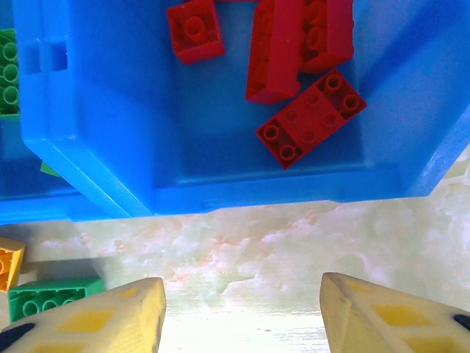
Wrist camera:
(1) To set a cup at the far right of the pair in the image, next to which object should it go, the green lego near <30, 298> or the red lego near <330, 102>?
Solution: the red lego
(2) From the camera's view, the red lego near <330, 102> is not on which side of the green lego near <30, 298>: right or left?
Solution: left
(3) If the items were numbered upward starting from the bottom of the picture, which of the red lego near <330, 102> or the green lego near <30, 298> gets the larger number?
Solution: the red lego
